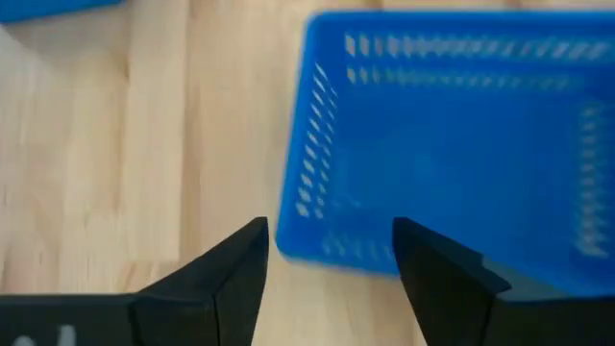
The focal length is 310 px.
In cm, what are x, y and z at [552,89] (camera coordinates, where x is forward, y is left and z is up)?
(17.0, -13.7, 4.7)

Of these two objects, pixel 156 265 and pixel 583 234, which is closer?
pixel 583 234

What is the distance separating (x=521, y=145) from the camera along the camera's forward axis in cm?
17.0

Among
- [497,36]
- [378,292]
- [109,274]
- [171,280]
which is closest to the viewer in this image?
[171,280]

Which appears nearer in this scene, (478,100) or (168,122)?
(478,100)

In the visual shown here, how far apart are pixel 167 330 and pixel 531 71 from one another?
20.3 cm

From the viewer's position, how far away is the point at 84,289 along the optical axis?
0.683 feet

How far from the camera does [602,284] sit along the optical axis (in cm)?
15.3

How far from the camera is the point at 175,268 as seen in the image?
0.198 meters

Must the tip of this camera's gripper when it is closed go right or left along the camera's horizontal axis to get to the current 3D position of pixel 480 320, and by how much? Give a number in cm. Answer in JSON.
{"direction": "right", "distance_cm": 2.5}

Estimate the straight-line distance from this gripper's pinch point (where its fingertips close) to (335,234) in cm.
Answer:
7.3

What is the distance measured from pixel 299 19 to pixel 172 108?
0.349ft

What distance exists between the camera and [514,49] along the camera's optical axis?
0.155 meters

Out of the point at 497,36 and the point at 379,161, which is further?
the point at 379,161

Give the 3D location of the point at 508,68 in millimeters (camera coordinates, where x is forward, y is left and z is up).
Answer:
(166, -110, 58)

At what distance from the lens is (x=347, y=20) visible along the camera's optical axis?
0.151 m

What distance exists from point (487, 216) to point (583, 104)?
0.264 ft

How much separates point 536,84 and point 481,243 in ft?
0.307

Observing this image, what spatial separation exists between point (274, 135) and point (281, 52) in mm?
57

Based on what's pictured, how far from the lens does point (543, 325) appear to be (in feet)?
0.159

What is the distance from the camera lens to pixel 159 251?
202 millimetres

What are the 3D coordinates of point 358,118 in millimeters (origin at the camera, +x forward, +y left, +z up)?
(188, -33, 34)

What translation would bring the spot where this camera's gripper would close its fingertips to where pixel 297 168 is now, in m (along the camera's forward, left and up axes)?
(0.040, 0.014, 0.022)

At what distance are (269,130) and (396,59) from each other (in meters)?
0.087

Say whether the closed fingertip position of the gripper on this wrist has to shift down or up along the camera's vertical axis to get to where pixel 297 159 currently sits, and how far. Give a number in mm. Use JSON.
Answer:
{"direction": "up", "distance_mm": 26}

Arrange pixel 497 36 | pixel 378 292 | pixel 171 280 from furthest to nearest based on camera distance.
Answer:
pixel 378 292 > pixel 497 36 > pixel 171 280

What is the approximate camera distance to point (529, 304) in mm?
52
